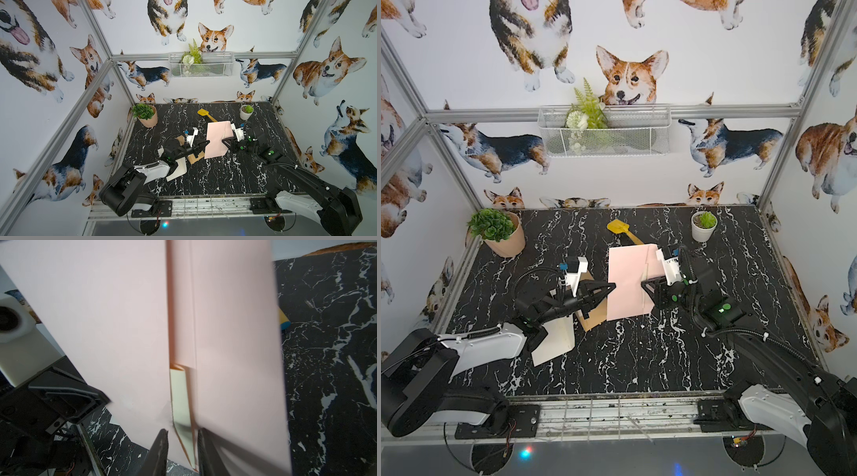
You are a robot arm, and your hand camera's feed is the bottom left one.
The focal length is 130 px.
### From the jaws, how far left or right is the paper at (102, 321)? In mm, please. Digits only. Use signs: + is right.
-44

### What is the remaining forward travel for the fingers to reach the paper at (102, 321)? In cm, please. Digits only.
0.9

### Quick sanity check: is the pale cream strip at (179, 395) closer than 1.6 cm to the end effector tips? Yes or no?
no

